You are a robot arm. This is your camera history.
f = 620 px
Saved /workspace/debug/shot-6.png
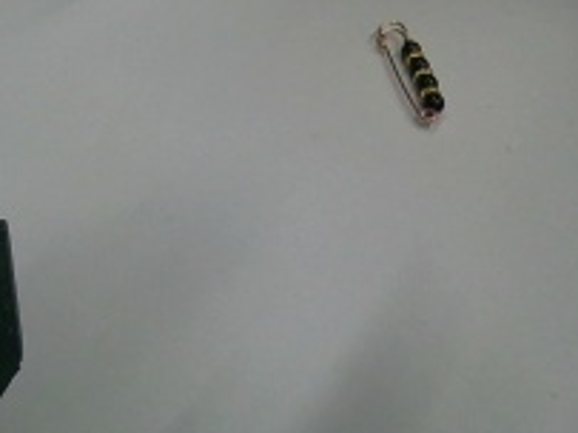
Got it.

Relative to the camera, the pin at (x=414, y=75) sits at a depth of 0.227 metres.
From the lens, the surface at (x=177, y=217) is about 0.176 metres away.
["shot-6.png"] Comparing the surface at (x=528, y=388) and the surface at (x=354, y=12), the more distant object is the surface at (x=354, y=12).
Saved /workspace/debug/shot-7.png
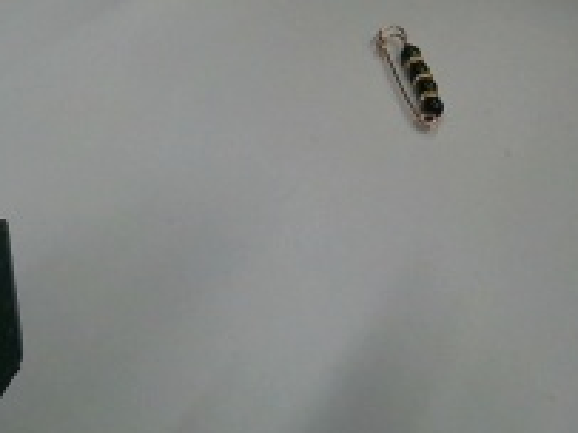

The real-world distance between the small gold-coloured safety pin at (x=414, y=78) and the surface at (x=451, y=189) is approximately 0.048 metres.
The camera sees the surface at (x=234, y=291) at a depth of 0.166 metres.
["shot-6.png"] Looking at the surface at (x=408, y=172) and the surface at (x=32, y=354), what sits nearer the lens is the surface at (x=32, y=354).
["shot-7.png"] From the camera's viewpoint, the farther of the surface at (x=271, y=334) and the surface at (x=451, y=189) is the surface at (x=451, y=189).
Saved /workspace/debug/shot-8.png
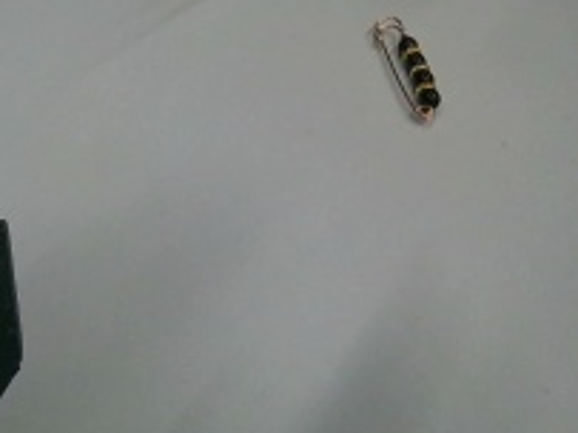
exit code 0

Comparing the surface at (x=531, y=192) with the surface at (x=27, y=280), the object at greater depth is the surface at (x=531, y=192).
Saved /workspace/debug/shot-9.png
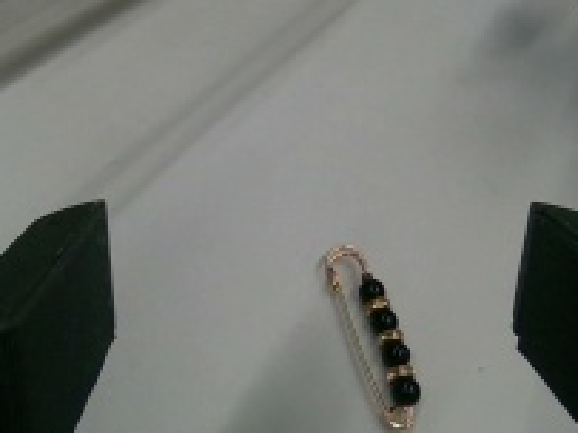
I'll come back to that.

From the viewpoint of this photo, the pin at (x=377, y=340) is 0.168 metres away.
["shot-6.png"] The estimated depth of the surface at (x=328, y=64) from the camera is 0.232 metres.
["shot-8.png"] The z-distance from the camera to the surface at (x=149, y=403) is 0.143 metres.
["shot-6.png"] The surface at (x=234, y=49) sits 0.228 metres from the camera.
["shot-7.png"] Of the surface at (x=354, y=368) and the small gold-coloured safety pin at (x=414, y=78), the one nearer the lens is the surface at (x=354, y=368).
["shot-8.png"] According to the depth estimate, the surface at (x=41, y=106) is 0.192 metres from the camera.
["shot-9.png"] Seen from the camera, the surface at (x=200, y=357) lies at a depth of 0.161 metres.
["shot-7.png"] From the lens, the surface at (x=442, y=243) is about 0.191 metres away.
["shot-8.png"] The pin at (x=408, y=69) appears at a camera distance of 0.230 metres.
